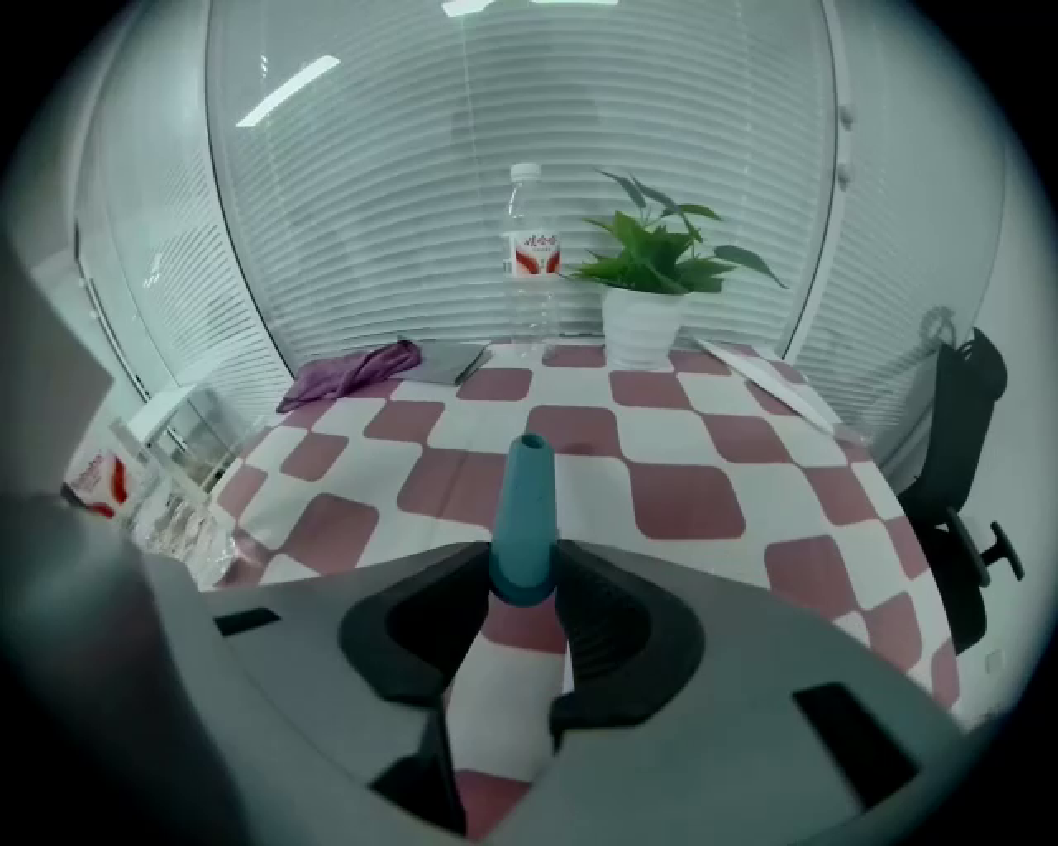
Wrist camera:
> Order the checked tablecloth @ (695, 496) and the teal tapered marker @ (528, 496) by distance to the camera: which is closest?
The teal tapered marker
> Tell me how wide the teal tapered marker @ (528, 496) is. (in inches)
Around 1.1 inches
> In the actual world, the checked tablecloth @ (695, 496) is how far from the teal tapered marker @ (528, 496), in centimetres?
Around 13.4 centimetres
